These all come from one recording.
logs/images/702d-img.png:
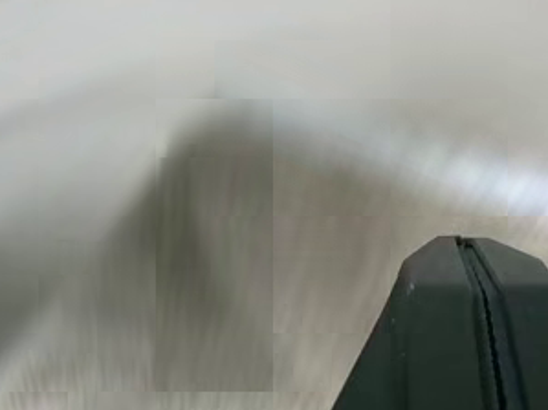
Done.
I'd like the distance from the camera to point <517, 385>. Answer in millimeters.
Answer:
64
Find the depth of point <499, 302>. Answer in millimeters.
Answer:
71
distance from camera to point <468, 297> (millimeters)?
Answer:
72
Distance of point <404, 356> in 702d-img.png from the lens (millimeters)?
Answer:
68
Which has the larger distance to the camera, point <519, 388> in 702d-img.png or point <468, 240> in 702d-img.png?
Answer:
point <468, 240> in 702d-img.png
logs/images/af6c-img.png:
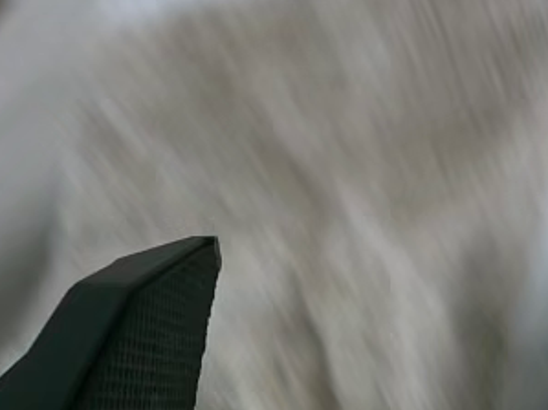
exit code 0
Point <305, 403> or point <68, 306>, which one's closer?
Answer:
point <68, 306>
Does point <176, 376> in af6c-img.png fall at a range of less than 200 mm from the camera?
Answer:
yes
